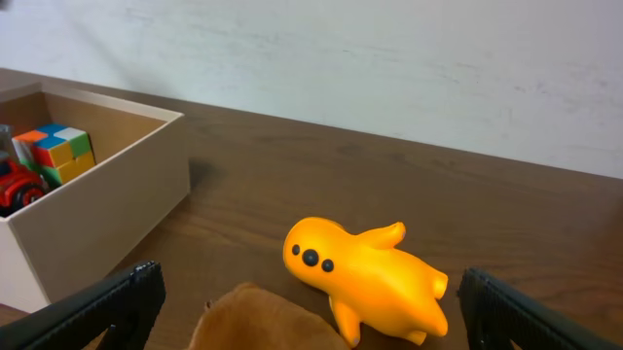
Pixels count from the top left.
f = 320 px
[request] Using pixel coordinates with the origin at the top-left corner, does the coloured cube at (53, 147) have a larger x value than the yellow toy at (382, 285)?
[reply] no
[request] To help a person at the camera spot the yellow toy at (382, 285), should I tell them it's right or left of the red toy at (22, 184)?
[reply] right
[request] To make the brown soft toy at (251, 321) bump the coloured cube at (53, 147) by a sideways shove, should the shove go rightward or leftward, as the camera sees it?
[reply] leftward
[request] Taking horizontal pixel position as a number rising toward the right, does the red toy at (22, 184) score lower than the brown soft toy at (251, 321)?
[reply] yes
